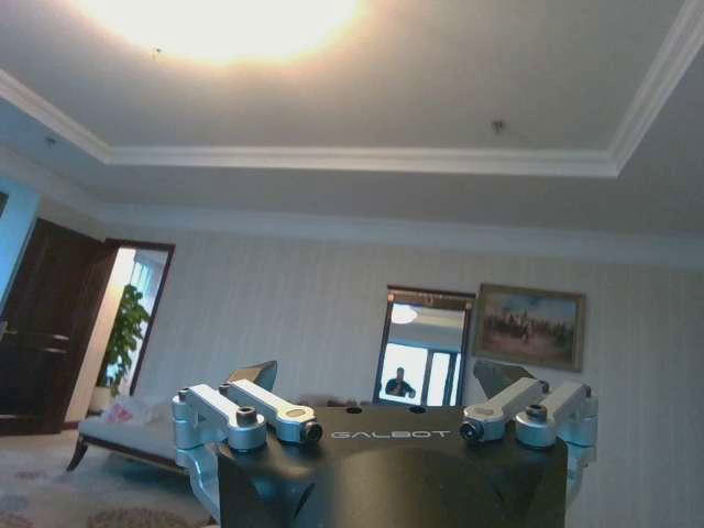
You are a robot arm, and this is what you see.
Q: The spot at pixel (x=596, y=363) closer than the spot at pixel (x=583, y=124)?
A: nope
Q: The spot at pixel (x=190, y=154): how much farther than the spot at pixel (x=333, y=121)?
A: 0.70 meters
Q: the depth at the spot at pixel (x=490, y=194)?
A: 3.17 meters
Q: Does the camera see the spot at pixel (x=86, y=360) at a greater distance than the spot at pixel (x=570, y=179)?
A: yep
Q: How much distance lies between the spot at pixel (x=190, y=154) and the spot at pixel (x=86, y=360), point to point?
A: 2.74 meters
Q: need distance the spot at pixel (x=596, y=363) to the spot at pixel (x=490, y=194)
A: 1.52 meters
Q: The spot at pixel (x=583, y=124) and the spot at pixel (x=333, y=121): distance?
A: 1.49 meters
